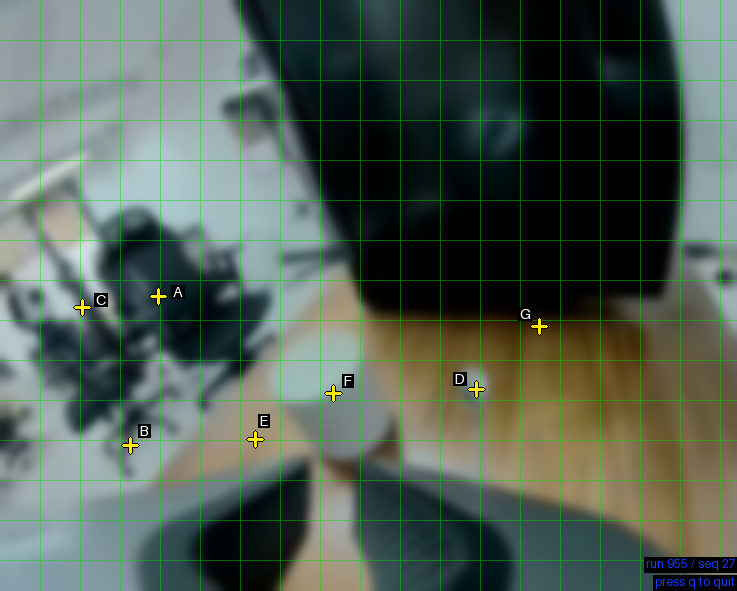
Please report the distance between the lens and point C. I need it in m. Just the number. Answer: 1.088
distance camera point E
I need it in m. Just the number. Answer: 0.264
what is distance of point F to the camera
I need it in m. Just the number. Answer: 0.180
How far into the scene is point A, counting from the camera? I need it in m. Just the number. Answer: 1.230
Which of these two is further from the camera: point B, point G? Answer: point B
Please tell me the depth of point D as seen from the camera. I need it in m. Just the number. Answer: 0.240
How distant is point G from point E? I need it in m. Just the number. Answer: 0.339
